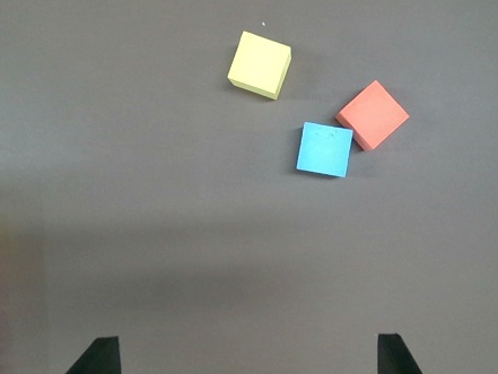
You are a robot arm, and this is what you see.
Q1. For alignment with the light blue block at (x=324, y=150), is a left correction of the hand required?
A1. No.

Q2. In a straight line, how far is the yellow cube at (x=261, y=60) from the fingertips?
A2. 42.6 centimeters.

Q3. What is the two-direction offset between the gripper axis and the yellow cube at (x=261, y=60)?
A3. 0.6 centimeters left, then 16.6 centimeters up.

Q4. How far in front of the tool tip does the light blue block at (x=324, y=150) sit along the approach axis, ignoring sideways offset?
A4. 38.2 centimeters.

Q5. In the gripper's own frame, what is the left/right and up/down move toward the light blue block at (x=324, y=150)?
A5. 7.1 centimeters right, then 5.6 centimeters up.

